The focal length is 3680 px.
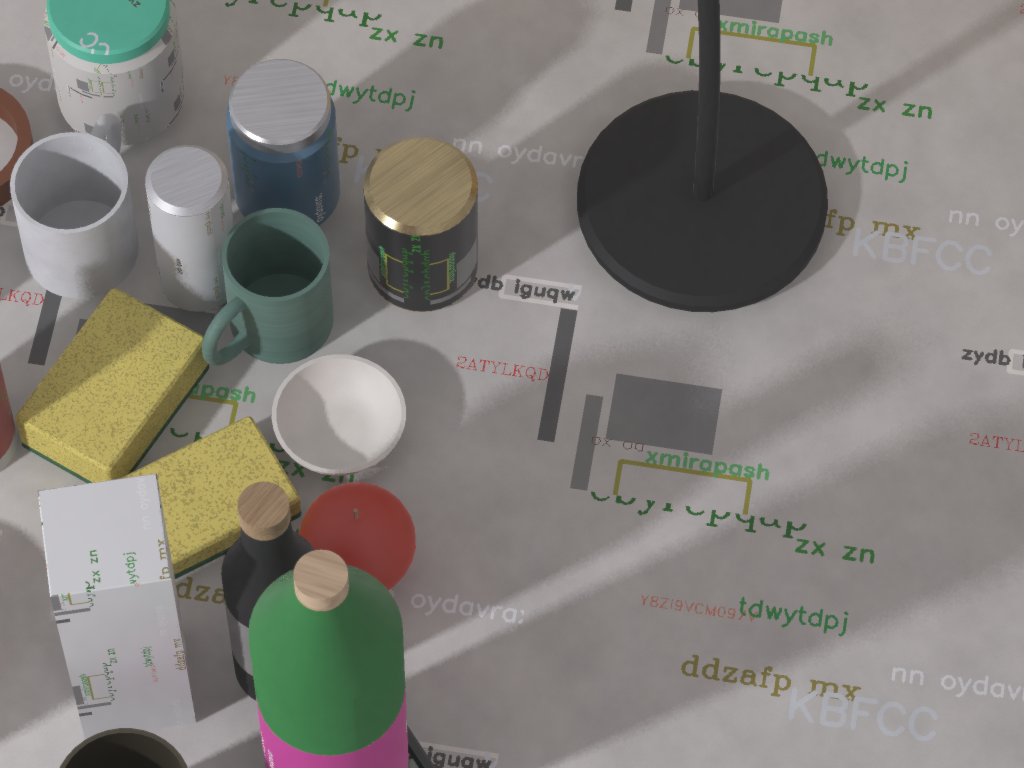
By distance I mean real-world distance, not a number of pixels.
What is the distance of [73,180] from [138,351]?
5.69 inches

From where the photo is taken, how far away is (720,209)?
2.471 metres

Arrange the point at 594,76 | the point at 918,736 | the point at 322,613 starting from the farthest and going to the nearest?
1. the point at 594,76
2. the point at 918,736
3. the point at 322,613

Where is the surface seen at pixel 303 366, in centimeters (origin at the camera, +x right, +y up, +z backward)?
(-13.6, 1.1, -240.2)

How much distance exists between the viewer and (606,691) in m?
2.326

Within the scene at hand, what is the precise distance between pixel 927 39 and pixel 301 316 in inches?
19.66

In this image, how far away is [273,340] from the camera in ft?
7.889

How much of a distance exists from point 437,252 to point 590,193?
0.477 ft

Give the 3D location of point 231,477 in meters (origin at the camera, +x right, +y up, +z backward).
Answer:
(-0.180, -0.060, -2.366)

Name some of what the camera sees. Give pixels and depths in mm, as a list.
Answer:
- bowl [338,414]: 2412 mm
- jar [283,140]: 2374 mm

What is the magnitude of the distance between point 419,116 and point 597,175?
0.443 ft

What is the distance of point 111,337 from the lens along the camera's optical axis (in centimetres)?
239.5

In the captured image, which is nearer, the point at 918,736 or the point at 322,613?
the point at 322,613

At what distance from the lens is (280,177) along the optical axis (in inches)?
94.69

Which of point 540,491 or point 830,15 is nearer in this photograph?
point 540,491

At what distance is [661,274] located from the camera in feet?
8.028

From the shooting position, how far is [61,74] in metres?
2.452

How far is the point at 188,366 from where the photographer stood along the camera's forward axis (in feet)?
7.841
